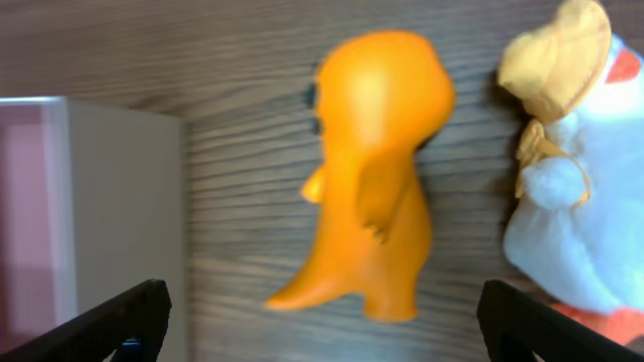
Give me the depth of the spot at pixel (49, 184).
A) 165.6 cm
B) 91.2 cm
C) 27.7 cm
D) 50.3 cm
C)

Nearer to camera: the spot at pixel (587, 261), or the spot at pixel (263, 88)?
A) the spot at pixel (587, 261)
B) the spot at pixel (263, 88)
A)

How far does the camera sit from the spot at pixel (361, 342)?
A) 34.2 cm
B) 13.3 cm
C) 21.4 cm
C)

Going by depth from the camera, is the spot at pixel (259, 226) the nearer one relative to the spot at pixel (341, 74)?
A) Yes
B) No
B)

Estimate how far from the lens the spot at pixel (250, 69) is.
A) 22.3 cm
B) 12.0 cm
A)

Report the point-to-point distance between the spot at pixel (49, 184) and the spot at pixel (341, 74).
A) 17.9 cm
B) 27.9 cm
B)

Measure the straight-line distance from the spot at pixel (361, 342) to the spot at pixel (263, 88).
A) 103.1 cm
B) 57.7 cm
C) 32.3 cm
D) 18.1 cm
D)

